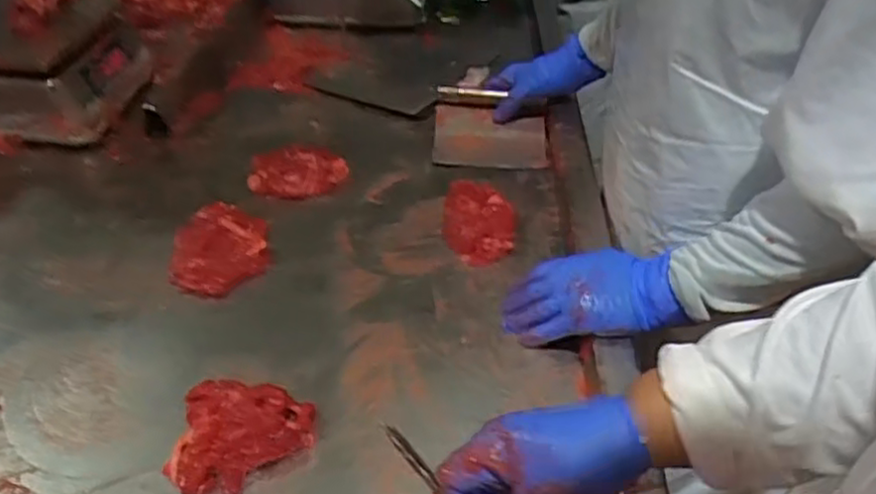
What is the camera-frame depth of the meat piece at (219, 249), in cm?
78.6
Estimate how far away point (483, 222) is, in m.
0.770
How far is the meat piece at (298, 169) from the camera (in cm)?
86.2
